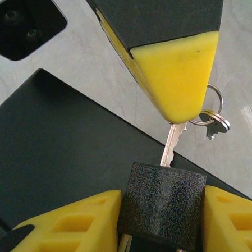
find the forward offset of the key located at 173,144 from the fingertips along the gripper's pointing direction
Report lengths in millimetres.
16
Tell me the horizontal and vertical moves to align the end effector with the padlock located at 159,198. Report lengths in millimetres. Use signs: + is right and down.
-1, -8
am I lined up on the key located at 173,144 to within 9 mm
no
